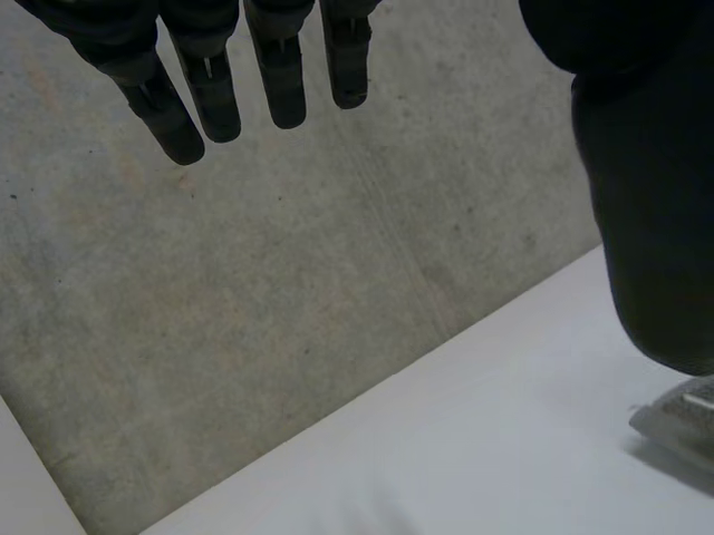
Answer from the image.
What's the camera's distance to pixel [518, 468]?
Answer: Around 35.0 cm.
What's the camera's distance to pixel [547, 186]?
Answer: Around 76.5 cm.
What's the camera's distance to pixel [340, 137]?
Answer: Around 67.3 cm.
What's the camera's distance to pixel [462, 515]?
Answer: Around 33.2 cm.
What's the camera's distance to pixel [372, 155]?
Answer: Around 68.5 cm.
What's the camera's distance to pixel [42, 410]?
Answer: Around 56.2 cm.
